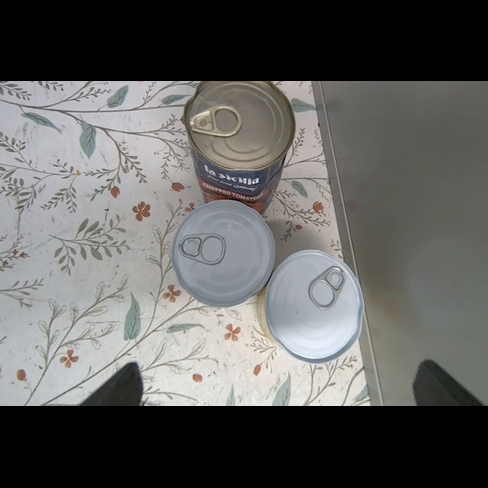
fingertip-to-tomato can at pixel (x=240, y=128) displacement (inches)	0.9 to the left; 2.1 up; 5.1 forward
